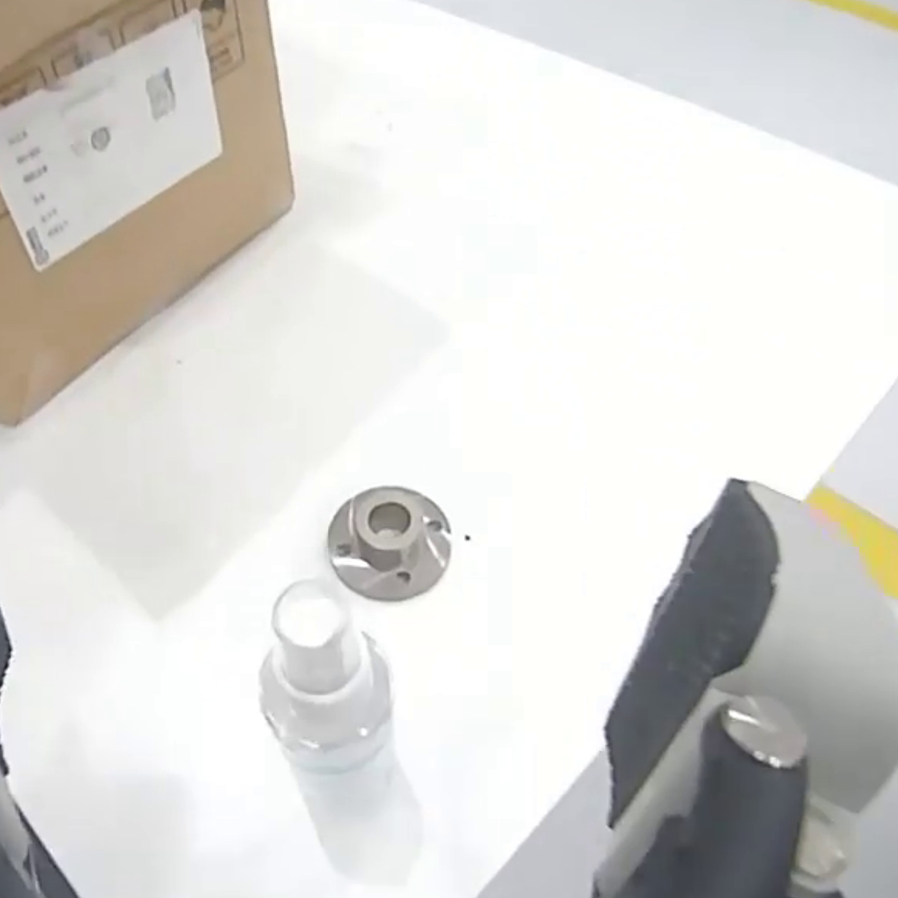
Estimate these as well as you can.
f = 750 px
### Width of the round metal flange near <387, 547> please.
0.056m

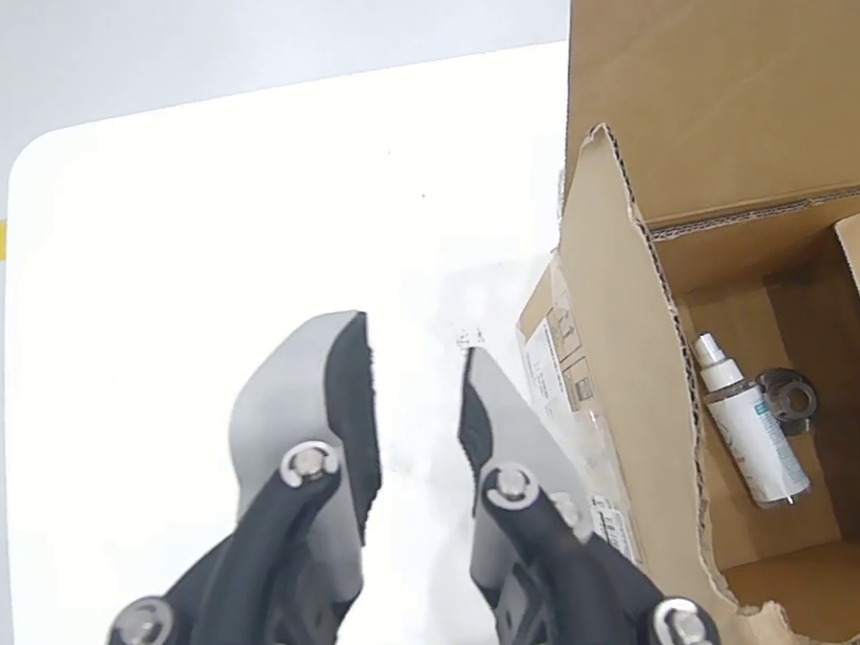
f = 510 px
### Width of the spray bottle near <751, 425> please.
0.039m

